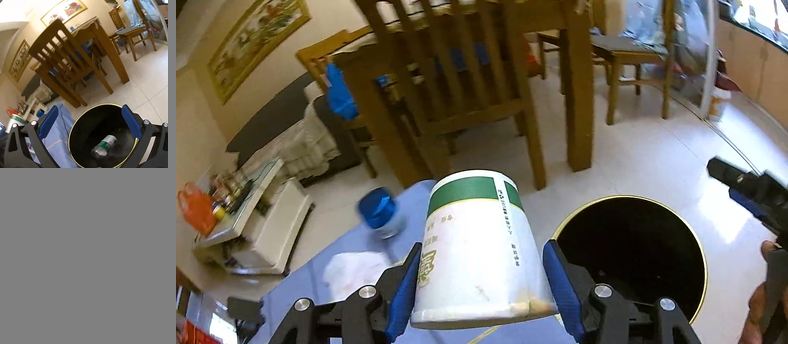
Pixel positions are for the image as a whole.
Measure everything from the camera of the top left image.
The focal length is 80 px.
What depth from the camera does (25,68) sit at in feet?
7.663

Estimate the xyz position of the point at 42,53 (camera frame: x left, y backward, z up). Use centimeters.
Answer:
(38.1, -60.9, 26.6)

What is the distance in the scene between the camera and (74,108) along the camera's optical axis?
1122 mm

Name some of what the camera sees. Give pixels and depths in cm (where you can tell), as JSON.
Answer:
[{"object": "bin", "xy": [76, 129], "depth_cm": 29.4}, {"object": "plastic bottle", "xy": [104, 144]}]

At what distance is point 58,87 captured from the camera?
895 millimetres

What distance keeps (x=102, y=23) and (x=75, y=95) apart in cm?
197.2

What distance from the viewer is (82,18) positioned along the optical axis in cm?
160.6

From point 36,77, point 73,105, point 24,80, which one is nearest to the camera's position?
point 73,105

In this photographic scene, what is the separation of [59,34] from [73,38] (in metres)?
1.610

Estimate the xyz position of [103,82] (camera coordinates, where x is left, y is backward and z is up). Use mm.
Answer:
(-203, -815, 18)

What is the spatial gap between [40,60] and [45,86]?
1.102 metres

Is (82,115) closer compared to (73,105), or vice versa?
(82,115)

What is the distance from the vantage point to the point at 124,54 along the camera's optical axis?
132.3cm

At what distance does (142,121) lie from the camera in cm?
6.3

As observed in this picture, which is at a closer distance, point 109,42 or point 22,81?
point 109,42

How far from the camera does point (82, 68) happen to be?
72.6cm

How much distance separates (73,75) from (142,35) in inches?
57.54

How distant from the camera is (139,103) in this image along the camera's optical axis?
583 millimetres
